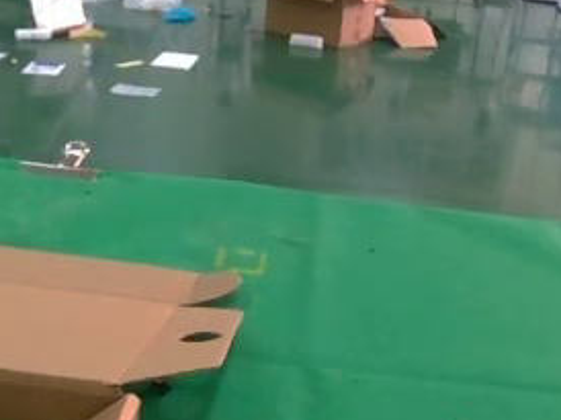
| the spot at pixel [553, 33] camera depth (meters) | 4.7 |
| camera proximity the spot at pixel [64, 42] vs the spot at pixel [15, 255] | spot at pixel [15, 255] |
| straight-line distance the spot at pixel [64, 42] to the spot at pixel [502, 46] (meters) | 2.4 |
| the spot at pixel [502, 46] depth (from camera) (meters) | 4.5 |
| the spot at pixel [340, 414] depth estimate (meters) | 0.5 |
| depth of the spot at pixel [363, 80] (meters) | 3.8 |
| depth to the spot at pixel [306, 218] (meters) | 0.7 |
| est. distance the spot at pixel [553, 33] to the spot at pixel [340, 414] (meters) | 4.7 |
